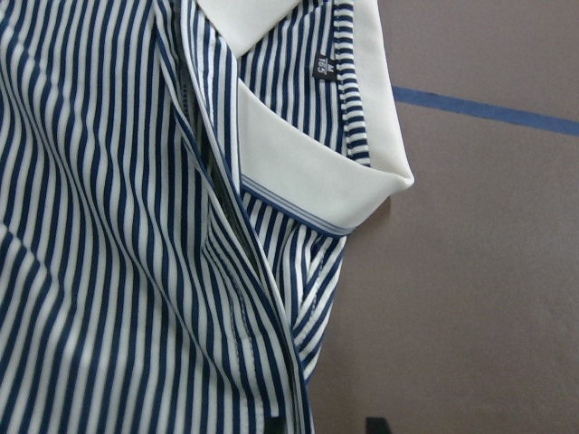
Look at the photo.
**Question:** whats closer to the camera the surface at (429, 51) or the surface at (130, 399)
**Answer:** surface at (130, 399)

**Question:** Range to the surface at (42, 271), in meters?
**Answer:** 0.174

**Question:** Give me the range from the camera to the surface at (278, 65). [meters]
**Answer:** 0.226

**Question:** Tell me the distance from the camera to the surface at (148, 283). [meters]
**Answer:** 0.178

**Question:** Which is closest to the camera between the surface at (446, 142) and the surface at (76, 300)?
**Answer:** surface at (76, 300)

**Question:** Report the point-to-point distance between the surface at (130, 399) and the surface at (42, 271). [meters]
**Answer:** 0.064

